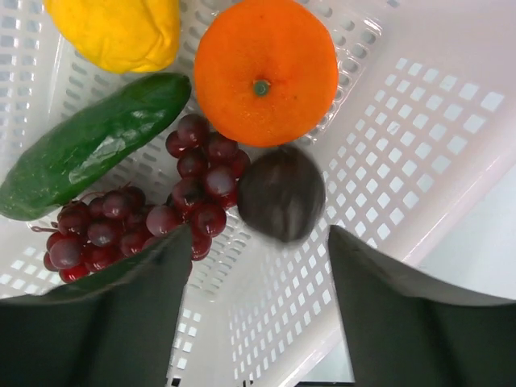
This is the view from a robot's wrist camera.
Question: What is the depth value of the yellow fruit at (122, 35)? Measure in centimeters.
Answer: About 15.0 cm.

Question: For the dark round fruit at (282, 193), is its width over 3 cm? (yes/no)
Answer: Yes.

